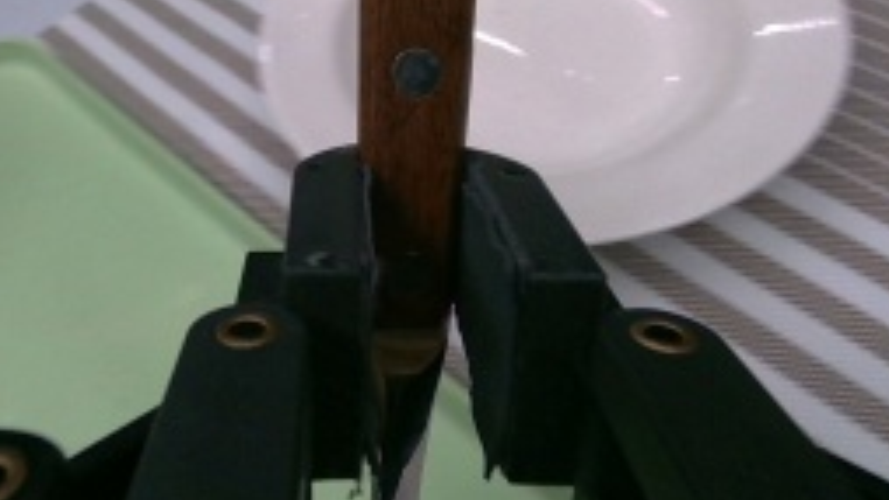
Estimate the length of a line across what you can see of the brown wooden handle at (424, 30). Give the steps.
Actual span ≈ 1.2 cm
Edge pixels: (360, 28), (472, 32)
Span in pixels = √((472 - 360)² + (32 - 28)²) = 112 px
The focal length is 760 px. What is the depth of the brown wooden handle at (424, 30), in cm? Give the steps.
Depth = focal length × actual span / span in pixels = 760 × 1.2 / 112 = 8.1 cm
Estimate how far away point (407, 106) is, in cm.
8.7
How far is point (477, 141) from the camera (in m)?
0.288
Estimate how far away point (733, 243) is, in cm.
25.2
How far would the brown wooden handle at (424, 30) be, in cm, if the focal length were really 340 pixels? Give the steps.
Depth = focal length × actual span / span in pixels = 340 × 1.2 / 112 = 3.6 cm
